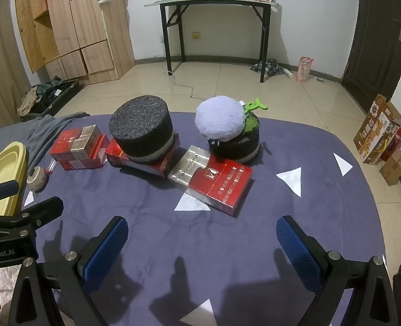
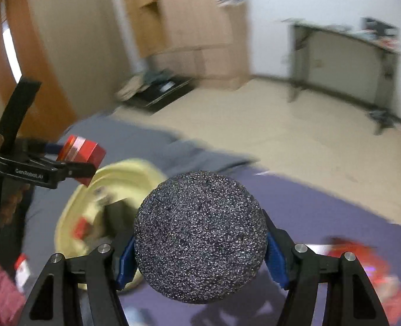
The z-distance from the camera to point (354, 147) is 32.5 inches.
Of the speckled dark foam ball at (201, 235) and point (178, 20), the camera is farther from point (178, 20).
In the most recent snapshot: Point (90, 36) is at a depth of 49.8 inches.
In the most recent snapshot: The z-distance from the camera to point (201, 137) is 44.4 inches.
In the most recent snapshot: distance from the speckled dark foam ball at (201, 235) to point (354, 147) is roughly 47.4 inches
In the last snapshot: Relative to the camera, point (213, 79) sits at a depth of 65.4 inches.
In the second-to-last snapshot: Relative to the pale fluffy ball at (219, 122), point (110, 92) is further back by 47.4 inches.
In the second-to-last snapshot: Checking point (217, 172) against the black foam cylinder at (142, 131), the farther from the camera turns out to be point (217, 172).
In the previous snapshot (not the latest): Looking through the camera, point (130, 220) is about 8.9 inches away.
